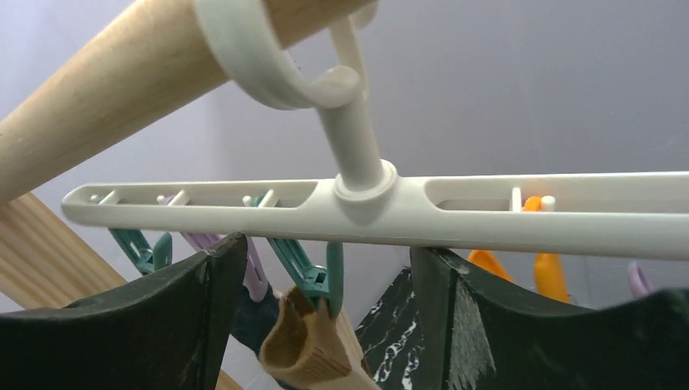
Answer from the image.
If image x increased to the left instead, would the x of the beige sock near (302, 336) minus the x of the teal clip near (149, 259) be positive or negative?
Negative.
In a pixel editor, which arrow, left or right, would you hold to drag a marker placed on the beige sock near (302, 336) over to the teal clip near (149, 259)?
Left.
